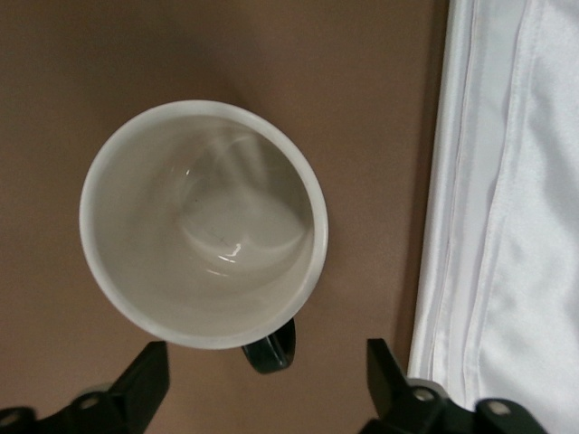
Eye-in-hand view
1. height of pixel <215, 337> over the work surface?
Approximately 83 millimeters.
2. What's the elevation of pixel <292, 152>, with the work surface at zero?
Approximately 59 millimeters.
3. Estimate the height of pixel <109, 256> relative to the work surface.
Approximately 78 millimeters.
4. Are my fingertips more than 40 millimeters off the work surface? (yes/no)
Yes.
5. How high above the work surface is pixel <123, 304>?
Approximately 83 millimeters.
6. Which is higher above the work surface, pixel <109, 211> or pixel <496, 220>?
Pixel <109, 211>.
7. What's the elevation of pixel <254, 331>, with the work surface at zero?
Approximately 84 millimeters.
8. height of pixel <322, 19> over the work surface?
Approximately 0 millimeters.
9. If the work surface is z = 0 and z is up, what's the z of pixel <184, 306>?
Approximately 63 millimeters.
